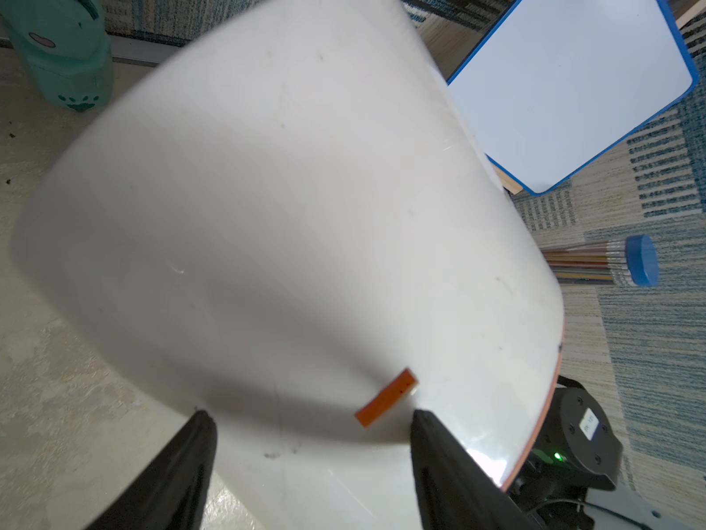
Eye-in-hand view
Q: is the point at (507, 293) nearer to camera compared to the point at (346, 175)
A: nope
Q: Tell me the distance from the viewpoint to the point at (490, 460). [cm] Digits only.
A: 11.1
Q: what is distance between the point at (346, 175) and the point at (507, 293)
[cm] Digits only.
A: 7.9
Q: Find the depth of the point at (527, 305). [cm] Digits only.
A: 12.9
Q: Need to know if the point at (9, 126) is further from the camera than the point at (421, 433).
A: yep
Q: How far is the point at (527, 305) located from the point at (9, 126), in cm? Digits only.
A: 37.0
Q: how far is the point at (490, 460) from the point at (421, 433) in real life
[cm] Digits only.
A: 3.9
